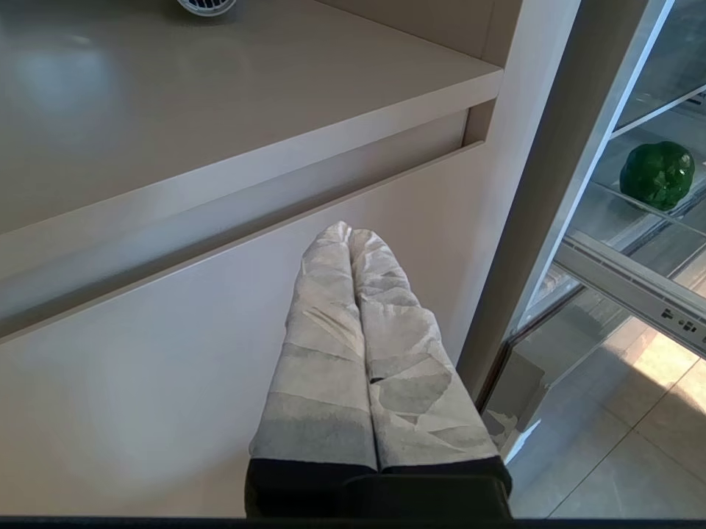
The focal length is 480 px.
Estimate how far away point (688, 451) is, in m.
1.39
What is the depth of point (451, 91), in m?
0.28
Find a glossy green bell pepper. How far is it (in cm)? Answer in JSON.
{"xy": [657, 175], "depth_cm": 58.5}
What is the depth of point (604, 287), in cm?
49.4
